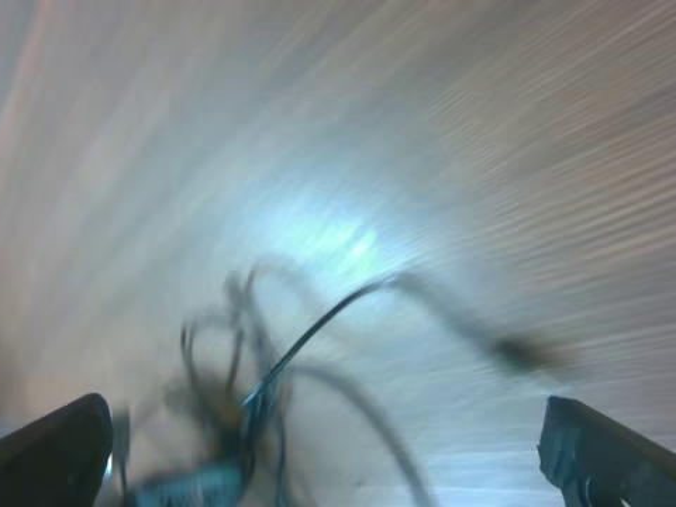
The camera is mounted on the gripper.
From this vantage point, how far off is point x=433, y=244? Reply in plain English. The distance between the lens and point x=433, y=244 is 22.0 centimetres.
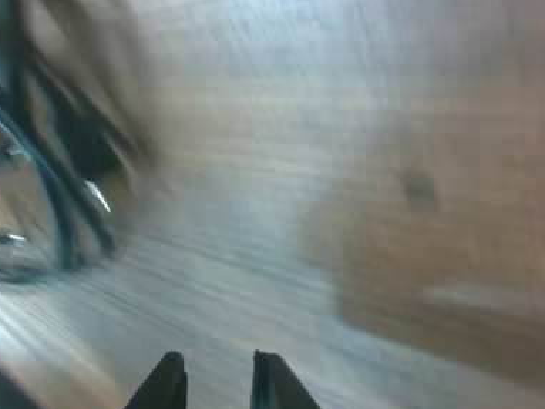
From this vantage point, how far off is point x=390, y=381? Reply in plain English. The distance between the lens and point x=390, y=381 is 10.0 centimetres.
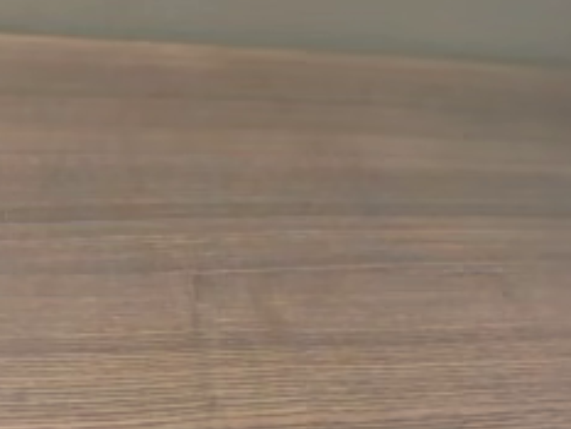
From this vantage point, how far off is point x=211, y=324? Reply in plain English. The distance between the lens and point x=211, y=324 is 36.6 centimetres.
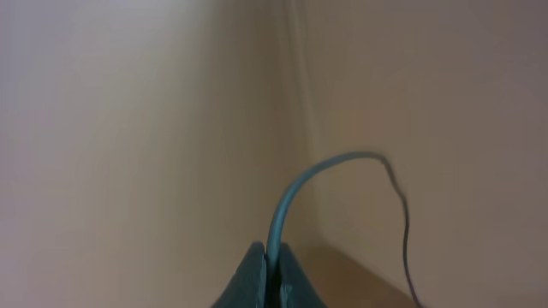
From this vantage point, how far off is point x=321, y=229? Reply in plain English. The distance between the lens and point x=321, y=229 is 62.6 centimetres.
